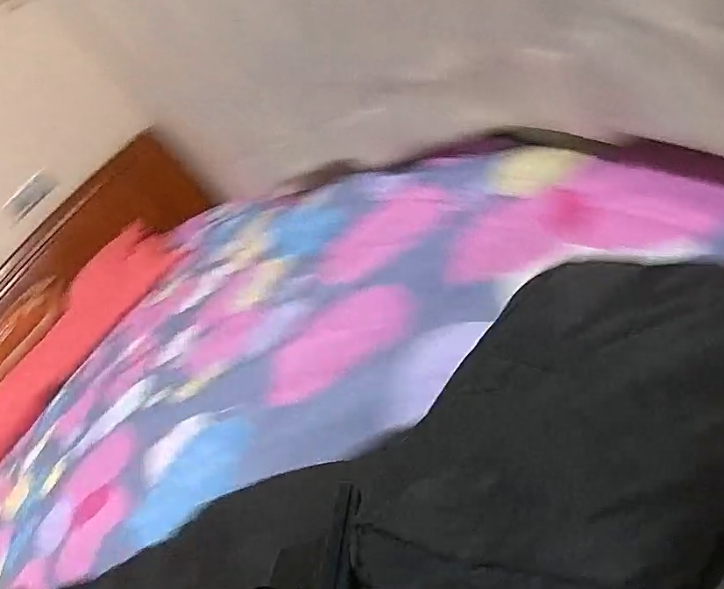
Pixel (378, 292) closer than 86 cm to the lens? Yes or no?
yes
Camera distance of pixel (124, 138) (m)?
around 1.641 m
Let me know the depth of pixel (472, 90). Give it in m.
around 0.444 m
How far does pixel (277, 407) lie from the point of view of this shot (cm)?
around 40.0 cm
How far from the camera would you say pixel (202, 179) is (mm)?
around 1578 mm
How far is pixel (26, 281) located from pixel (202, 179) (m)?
around 0.663 m
